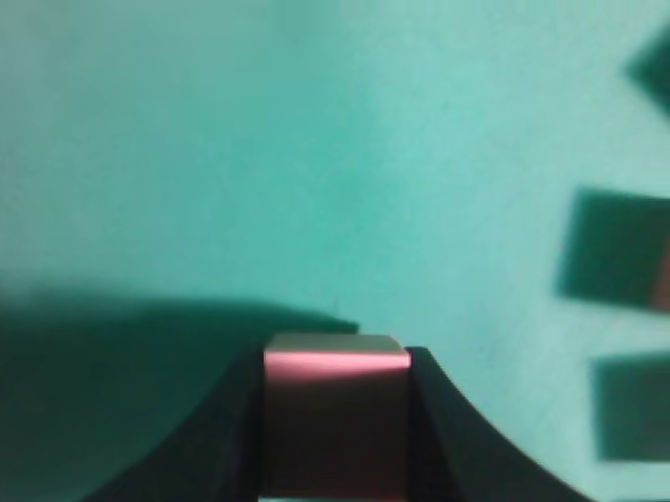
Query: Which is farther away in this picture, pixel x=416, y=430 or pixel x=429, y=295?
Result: pixel x=429, y=295
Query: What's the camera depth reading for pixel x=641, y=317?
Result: about 5.7 inches
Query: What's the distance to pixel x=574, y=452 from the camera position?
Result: about 5.9 inches
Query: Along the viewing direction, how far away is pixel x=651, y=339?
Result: about 5.7 inches
